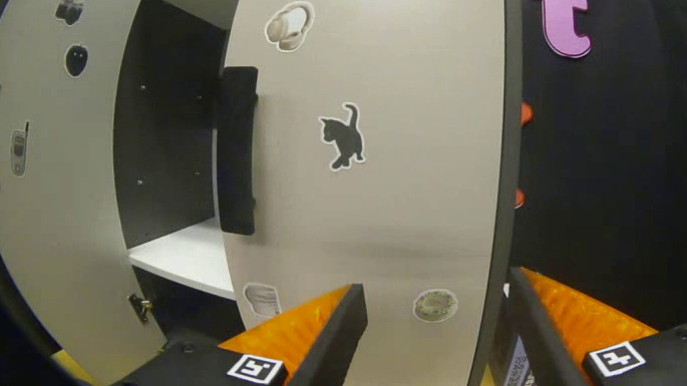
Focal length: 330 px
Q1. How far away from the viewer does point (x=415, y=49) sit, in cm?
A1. 23.0 centimeters

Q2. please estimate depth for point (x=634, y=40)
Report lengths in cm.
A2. 48.3 centimeters

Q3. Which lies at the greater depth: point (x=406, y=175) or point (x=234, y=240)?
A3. Point (x=234, y=240)

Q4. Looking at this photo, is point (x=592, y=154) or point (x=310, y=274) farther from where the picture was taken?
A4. Point (x=592, y=154)

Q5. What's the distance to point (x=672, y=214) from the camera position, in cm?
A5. 50.6 centimeters

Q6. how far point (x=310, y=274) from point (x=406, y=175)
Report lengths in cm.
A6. 13.9 centimeters

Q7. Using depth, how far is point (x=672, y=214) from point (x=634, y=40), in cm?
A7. 57.0 centimeters

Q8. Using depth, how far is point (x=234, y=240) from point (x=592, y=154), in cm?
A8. 75.7 centimeters

